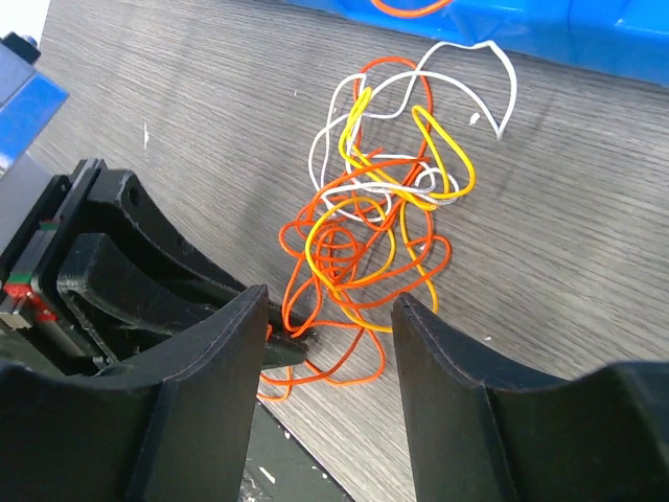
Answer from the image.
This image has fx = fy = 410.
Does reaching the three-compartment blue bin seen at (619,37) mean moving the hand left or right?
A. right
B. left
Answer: A. right
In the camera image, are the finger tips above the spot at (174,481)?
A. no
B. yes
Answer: B. yes
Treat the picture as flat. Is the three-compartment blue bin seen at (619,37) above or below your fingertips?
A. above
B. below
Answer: A. above
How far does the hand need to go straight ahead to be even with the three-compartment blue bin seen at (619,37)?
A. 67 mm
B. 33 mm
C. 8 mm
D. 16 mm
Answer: B. 33 mm
